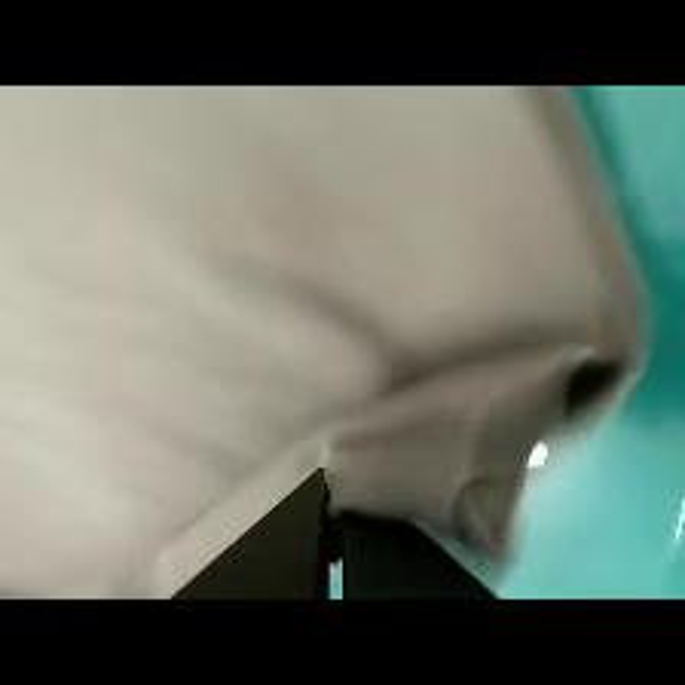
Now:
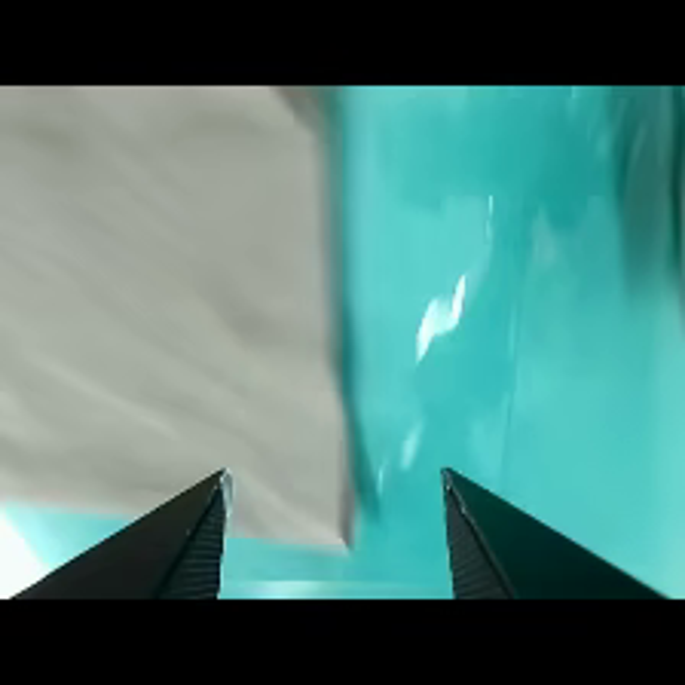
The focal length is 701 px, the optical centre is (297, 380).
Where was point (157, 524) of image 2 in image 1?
on the gripper
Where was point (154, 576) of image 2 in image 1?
on the gripper
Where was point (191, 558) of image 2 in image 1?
on the gripper
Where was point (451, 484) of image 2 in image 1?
on the gripper
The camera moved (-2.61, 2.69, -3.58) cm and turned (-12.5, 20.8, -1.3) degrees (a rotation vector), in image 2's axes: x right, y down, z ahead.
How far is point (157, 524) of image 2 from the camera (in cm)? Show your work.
Match in image 1: it moves with the camera, so can't triangulate
Depth by eye: about 13.4 cm
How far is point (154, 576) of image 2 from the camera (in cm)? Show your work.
Match in image 1: it moves with the camera, so can't triangulate
Depth by eye: about 11.7 cm
